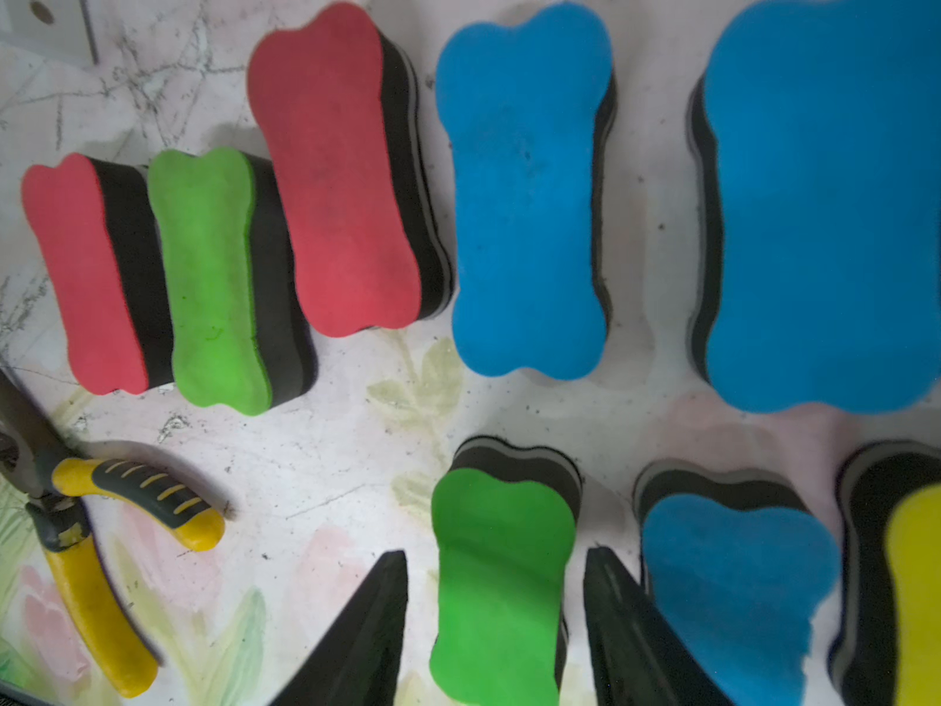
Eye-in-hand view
Estimate the camera's range to the red eraser near (330, 79). In meters, please.
About 0.093 m from the camera.

The gripper tips — how far from the blue eraser near (523, 82) in meters?
My estimate: 0.102 m.

Which way to the yellow-handled pliers near (24, 449) from the tool tip, left or right?
Looks like left.

what correction lines the end effector up with the red eraser near (330, 79)? horizontal and vertical
In meters, please.
That's 0.039 m to the left and 0.099 m up.

